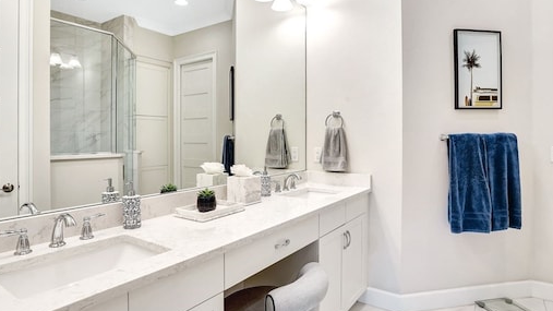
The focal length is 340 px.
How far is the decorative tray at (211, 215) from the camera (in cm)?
160.9
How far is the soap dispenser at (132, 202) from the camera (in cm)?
140.3
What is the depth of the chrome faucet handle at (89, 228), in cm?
126.2
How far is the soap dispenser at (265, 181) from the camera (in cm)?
218.1
